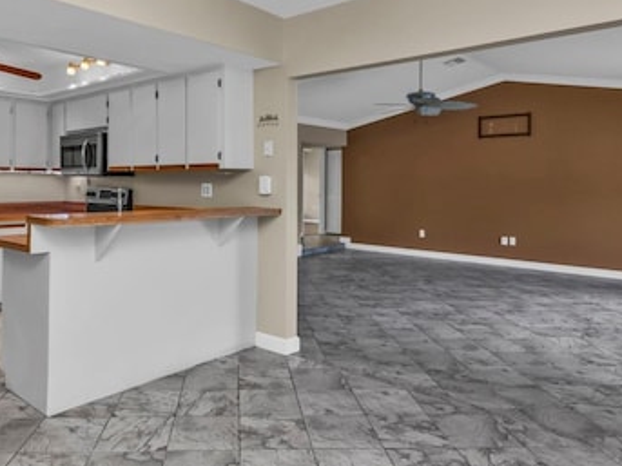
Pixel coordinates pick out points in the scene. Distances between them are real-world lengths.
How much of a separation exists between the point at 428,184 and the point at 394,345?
215 inches

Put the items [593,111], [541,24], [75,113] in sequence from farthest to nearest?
[593,111] → [75,113] → [541,24]

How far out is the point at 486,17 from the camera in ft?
8.97

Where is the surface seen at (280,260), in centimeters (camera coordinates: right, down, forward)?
(-25, 19, 377)

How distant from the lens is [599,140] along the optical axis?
7595mm

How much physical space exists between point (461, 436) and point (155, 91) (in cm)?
330

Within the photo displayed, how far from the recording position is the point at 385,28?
309cm

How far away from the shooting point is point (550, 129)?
7943 mm

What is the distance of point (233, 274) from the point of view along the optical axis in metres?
3.74

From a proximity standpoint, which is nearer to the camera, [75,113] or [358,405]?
[358,405]

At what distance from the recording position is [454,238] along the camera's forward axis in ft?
29.4

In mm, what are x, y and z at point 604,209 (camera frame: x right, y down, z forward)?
(4099, -381, 7641)

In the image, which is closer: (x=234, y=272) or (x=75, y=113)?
(x=234, y=272)

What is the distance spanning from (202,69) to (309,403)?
2.46 metres

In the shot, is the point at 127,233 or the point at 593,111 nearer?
the point at 127,233

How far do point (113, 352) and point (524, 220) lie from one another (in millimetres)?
6993

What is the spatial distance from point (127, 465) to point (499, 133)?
7696 millimetres

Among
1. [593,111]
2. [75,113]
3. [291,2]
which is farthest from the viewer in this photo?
[593,111]

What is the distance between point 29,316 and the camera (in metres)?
2.73

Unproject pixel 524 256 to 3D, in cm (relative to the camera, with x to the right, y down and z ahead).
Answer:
(327, 32, 832)

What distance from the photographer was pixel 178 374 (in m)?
3.34

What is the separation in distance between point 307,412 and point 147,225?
145cm

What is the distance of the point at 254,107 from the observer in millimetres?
3810
